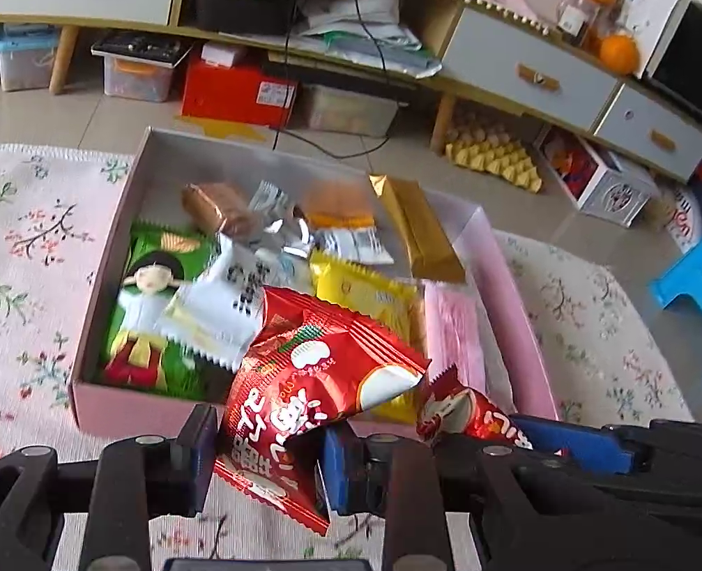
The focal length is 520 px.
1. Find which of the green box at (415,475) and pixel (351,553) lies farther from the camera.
Not in this picture
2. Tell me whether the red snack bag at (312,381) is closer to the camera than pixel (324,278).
Yep
